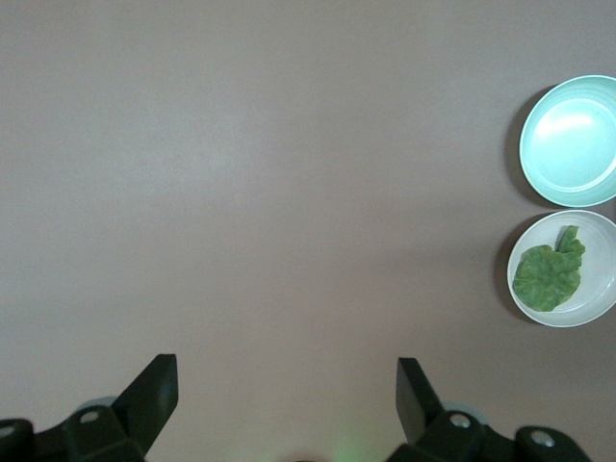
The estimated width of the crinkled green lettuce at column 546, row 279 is 12.3 cm.
